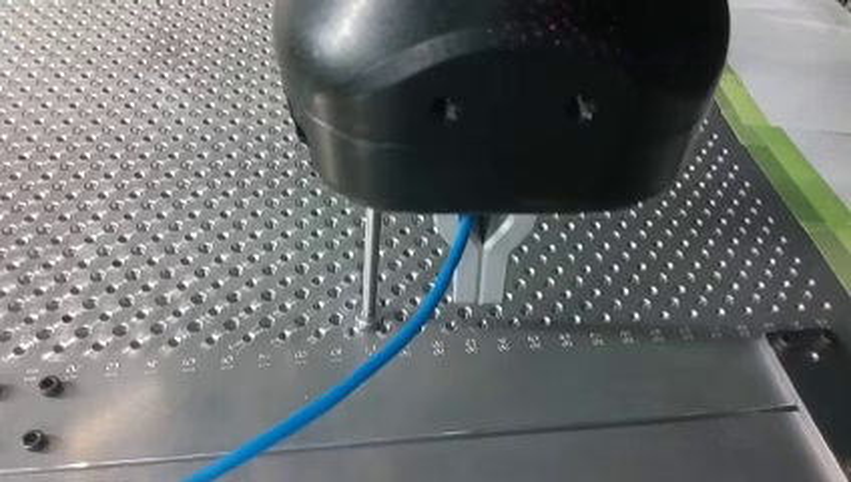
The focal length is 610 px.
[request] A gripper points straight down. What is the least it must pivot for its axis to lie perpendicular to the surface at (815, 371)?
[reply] 1°
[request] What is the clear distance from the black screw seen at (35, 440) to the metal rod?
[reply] 0.169 meters
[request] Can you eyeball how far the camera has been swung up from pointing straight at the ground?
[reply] 43°
